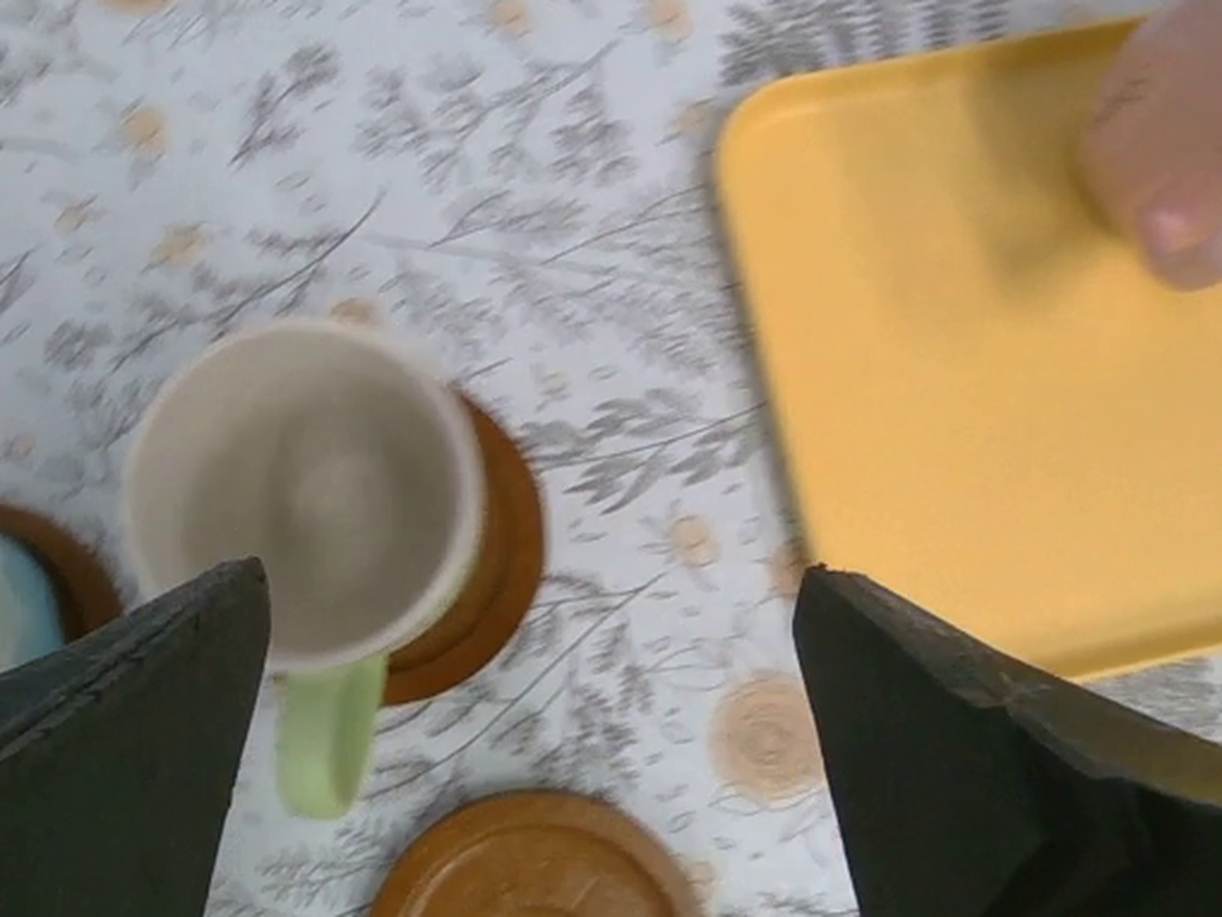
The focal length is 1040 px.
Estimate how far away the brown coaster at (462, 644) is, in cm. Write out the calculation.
Real size ≈ 8.2 cm
Opposite edges: (444, 689), (515, 444)
Size in pixels = √((515 - 444)² + (689 - 444)²) = 255 px
Depth = focal length × real size / size in pixels = 1040 × 8.2 / 255 = 33.4 cm
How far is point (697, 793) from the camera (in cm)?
33.1
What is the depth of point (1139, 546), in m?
0.344
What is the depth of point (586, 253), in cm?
36.2
